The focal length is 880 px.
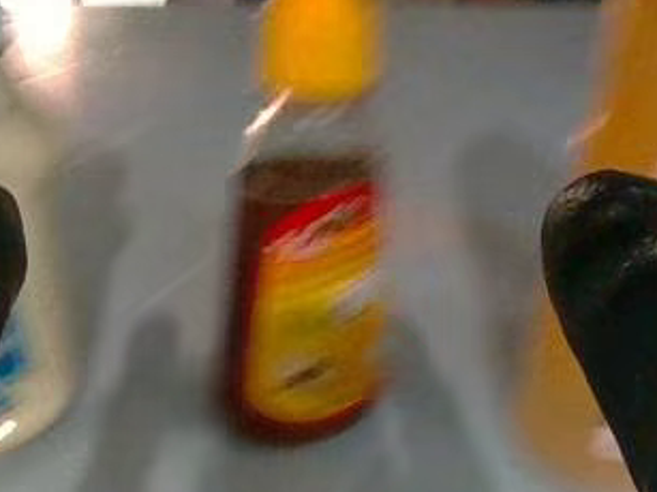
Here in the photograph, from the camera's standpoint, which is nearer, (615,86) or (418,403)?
(615,86)

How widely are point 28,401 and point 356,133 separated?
122mm

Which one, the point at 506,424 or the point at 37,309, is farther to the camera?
the point at 506,424

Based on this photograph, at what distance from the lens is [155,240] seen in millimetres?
370

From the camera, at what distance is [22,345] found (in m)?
0.239

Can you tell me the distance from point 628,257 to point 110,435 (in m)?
0.213

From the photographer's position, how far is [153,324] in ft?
1.047

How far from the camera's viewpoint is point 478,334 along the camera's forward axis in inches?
13.19

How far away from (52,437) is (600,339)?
211 millimetres

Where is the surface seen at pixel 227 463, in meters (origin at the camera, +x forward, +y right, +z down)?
(0.266, -0.031, 0.065)

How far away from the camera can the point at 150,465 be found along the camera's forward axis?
26.1 cm

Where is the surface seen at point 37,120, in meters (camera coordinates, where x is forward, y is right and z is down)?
(0.221, -0.077, -0.033)

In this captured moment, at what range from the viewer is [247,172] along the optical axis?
0.799 feet

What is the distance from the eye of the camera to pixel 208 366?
0.990ft

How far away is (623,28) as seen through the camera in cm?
22.0

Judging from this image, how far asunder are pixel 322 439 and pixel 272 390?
28 millimetres

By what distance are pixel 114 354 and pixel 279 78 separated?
5.06 inches

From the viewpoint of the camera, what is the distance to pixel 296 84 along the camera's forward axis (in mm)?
223

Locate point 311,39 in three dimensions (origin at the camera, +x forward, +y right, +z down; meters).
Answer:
(0.218, -0.005, -0.052)
